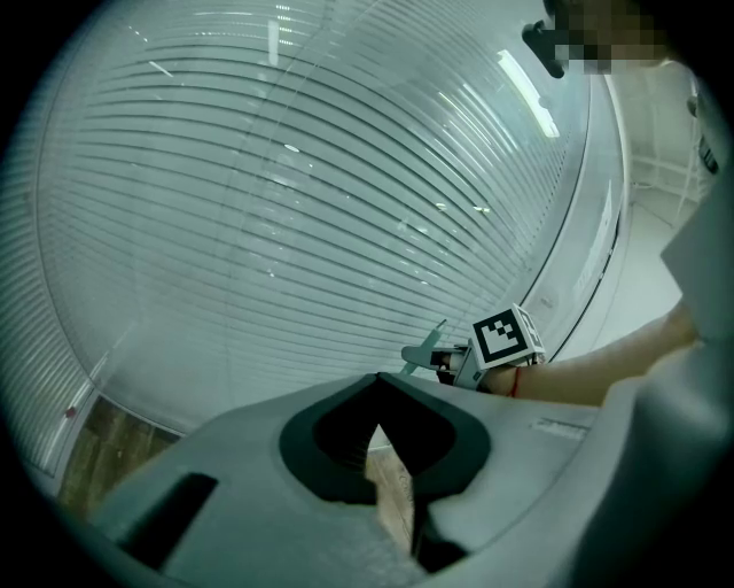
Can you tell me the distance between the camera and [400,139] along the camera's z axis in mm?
175

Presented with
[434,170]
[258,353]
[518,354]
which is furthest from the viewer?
[258,353]

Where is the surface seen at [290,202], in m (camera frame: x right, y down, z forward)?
(-0.092, -0.104, 0.178)

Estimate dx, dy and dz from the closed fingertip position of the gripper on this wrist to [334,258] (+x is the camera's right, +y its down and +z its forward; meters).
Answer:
(-0.055, -0.097, 0.117)

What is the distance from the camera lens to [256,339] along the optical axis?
0.809 ft

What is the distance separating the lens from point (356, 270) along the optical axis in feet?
0.800

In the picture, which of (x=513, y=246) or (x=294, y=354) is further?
(x=513, y=246)

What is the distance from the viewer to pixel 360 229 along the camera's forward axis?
21.8 centimetres

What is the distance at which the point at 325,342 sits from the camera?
0.290 m

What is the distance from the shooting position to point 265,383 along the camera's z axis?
0.298 meters

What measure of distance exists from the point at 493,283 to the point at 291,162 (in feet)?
1.469

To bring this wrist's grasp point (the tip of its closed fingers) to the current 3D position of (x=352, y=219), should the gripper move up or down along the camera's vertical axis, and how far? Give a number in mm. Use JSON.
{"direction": "up", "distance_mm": 145}

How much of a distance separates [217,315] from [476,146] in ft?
1.565

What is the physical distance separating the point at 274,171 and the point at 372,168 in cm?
11.4

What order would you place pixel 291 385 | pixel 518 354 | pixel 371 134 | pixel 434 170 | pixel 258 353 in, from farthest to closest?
1. pixel 291 385
2. pixel 258 353
3. pixel 434 170
4. pixel 371 134
5. pixel 518 354

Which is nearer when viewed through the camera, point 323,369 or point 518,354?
point 518,354

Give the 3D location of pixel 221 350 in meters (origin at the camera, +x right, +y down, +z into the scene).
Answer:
(-0.254, 0.101, 0.236)

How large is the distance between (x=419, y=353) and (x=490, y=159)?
352 millimetres

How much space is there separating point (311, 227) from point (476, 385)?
0.268 metres

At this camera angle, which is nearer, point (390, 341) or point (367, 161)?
point (367, 161)

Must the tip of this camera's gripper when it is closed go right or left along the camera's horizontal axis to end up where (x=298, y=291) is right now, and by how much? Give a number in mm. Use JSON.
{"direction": "left", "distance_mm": 107}

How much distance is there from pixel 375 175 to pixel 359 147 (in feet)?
0.126

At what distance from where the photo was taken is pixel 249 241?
0.182 m

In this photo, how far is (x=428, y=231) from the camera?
24.8 centimetres

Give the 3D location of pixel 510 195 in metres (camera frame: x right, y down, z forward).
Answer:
(0.280, -0.191, 0.261)

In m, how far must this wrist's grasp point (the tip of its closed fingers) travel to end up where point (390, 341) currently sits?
0.234

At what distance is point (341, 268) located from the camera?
23.5 centimetres
